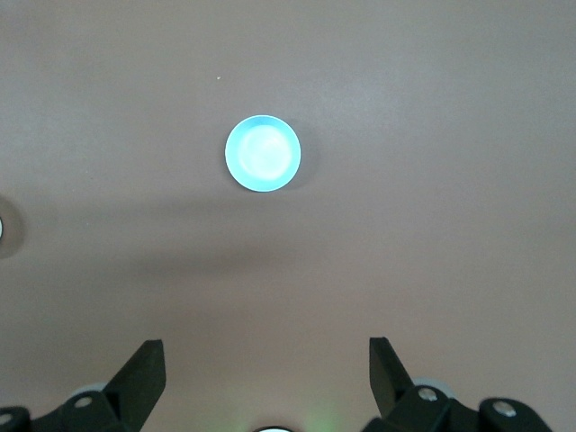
please estimate depth for the blue bowl
(Unit: centimeters) A rough figure will do.
58cm
Tell me the width of the blue bowl in the real world. (Unit: centimeters) A rough figure will do.
12cm
